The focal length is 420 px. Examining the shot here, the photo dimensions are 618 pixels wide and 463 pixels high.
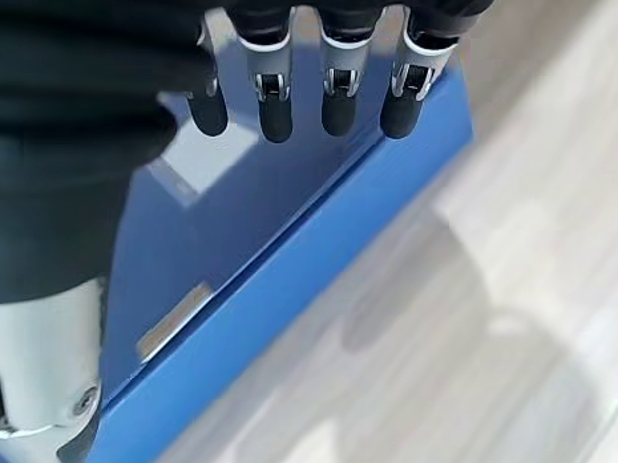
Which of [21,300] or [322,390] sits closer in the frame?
[21,300]

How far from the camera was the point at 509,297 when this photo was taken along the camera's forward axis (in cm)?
19.3

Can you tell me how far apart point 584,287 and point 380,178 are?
93 mm

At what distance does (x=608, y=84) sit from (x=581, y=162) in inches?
2.14

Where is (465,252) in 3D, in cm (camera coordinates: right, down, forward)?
(7.4, 1.0, 21.2)

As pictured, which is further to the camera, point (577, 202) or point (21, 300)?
point (577, 202)

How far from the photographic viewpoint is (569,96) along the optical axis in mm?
243

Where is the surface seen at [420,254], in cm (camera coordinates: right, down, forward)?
(5.5, 1.1, 22.0)

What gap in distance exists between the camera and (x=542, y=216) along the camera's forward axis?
20.9 cm

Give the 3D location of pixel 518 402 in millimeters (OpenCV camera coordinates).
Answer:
(77, 64, 168)

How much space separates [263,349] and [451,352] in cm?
8.9

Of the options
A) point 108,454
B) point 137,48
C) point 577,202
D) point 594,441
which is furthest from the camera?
point 577,202

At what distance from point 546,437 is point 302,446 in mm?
93

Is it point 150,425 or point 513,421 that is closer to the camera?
point 513,421

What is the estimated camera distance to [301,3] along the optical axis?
0.266 ft

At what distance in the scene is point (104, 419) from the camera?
167 millimetres

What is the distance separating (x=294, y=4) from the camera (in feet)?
0.268

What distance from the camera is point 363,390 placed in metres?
0.191

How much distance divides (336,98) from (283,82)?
2.1 cm

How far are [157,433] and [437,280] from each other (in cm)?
15.2

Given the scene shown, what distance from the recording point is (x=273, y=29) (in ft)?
0.426

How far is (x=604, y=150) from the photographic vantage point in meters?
0.217

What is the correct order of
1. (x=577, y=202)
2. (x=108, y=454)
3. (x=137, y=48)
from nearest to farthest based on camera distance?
(x=137, y=48)
(x=108, y=454)
(x=577, y=202)
